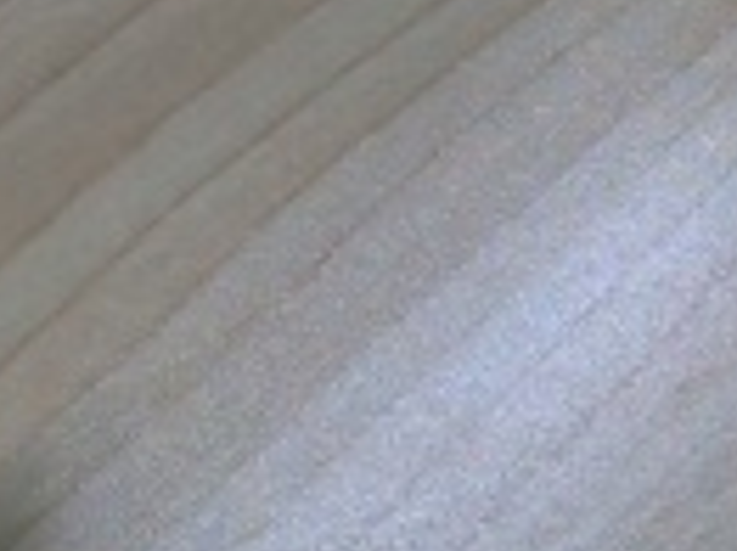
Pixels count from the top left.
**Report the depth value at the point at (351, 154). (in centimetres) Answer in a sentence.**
The point at (351, 154) has a depth from the camera of 11.5cm.

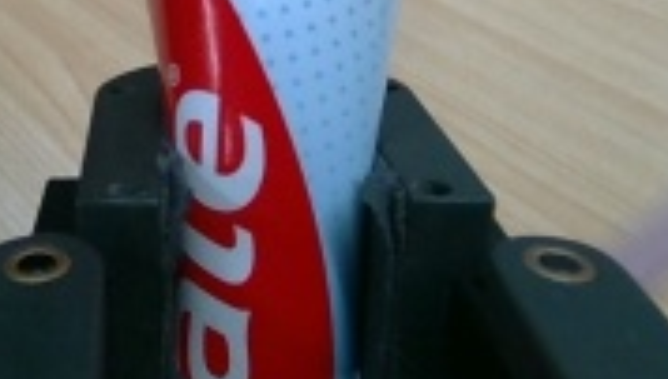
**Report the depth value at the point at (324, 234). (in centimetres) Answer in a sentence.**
The point at (324, 234) has a depth from the camera of 8.2cm.

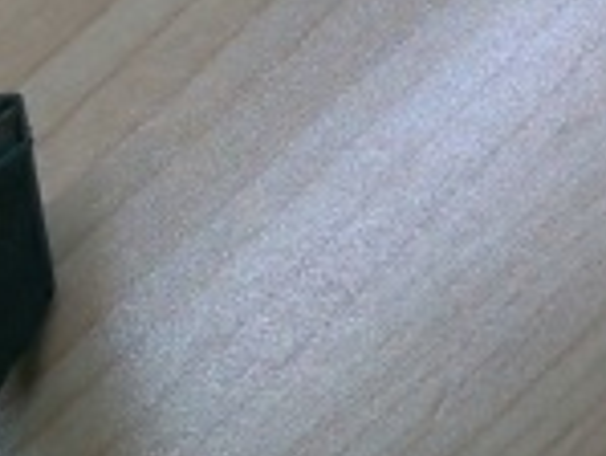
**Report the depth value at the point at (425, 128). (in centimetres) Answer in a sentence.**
The point at (425, 128) has a depth from the camera of 10.3cm.

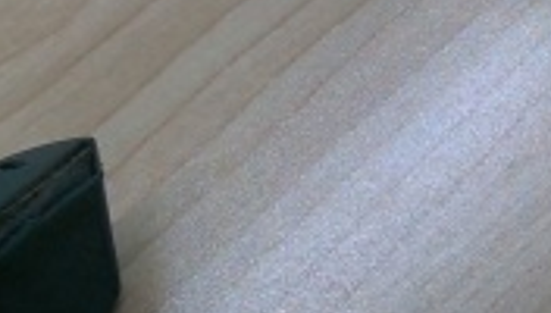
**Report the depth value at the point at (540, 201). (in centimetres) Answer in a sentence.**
The point at (540, 201) has a depth from the camera of 9.6cm.

